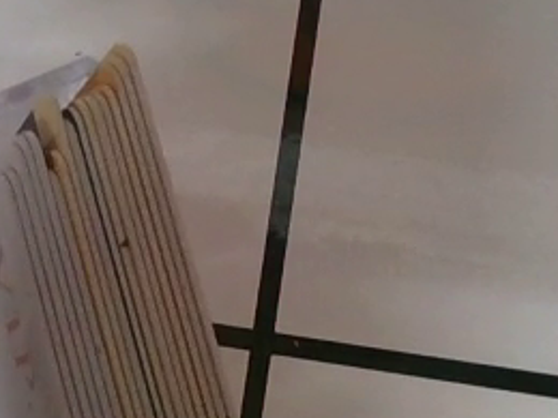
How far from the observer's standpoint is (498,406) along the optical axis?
152 millimetres

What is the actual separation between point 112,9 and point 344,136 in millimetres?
51

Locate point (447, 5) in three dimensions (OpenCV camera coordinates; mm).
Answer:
(31, -37, 161)

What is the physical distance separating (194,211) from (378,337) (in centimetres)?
4.1

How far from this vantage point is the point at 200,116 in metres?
0.16

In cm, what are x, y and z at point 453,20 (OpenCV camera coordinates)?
(3.2, -3.4, 16.0)

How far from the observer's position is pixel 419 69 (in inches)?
6.29

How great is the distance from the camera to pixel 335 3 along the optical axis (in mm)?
162

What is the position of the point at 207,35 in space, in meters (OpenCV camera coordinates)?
(-0.014, -0.033, 0.162)

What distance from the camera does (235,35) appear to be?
16.2cm

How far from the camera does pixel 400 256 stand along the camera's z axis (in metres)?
0.16

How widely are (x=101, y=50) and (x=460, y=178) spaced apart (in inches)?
2.82

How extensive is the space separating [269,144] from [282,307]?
0.100ft

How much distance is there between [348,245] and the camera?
0.16 meters

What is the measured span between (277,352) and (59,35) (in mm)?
74

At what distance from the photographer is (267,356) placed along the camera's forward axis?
0.508 feet

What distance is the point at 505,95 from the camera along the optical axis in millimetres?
158

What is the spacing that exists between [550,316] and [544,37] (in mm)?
50
